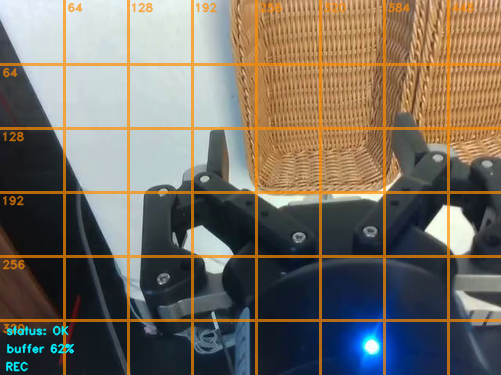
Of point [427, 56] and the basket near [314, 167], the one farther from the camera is the basket near [314, 167].
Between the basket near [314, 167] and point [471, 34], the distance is 9.7 inches.
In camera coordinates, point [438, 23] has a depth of 18.8 inches.
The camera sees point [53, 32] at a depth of 22.1 inches.
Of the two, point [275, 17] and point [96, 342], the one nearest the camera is point [275, 17].
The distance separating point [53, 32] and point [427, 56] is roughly 16.7 inches.
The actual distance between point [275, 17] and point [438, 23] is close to 6.7 inches.
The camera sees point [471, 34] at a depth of 21.3 inches.
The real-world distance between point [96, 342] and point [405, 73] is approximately 36.8 inches.
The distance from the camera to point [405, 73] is 20.7 inches.
